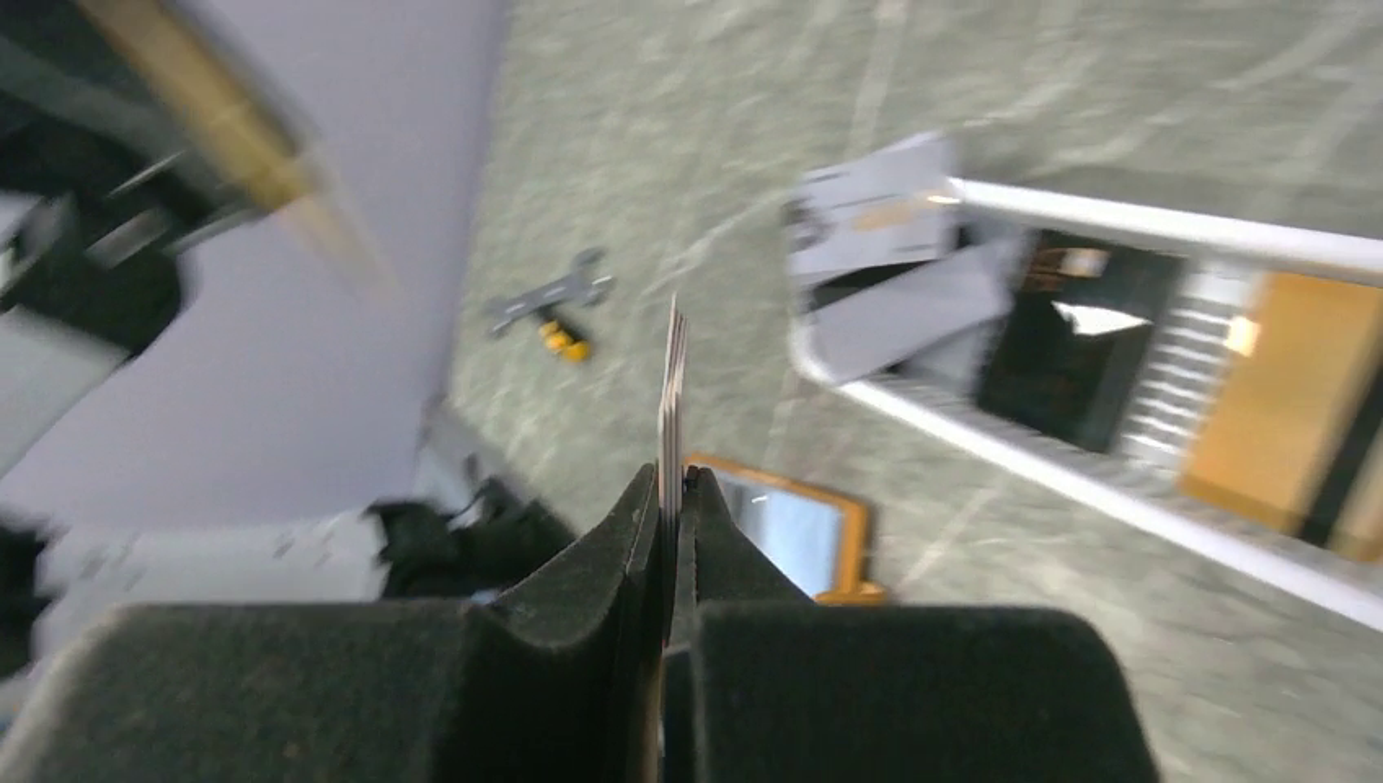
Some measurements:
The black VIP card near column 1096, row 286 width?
roughly 5.5 centimetres

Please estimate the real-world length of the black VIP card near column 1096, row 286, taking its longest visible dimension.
roughly 8.2 centimetres

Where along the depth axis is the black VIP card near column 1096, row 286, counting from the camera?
roughly 28.8 centimetres

